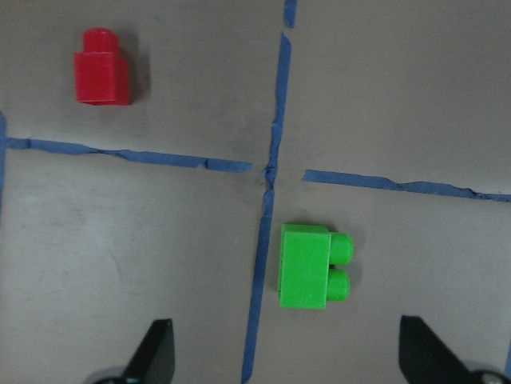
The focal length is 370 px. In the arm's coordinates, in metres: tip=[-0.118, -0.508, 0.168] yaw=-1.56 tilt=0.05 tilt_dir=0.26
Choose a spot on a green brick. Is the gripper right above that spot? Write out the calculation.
Green brick: pixel (309, 283)
Spot straight below the gripper: (273, 245)
Error right in the image ≈ 0.027 m
Error up in the image ≈ -0.024 m
Image right, in the arm's axes = (cos(yaw), sin(yaw)) = (cos(-1.56), sin(-1.56)) = (0.011, -1.000)
Image up, in the arm's axes = (-sin(yaw), cos(yaw)) = (1.000, 0.011)
Move = error right * image right + error up * image up = 0.027 * (0.011, -1.000) + (-0.024) * (1.000, 0.011) = (-0.024, -0.027) m
Target = tip + move = (-0.118, -0.508) + (-0.024, -0.027) = (-0.142, -0.535) m
Length of the move = sqrt((-0.024)^2 + (-0.027)^2) = 0.036 m
Lined up (within 0.02 m)? 0.036 >= 0.02, so no
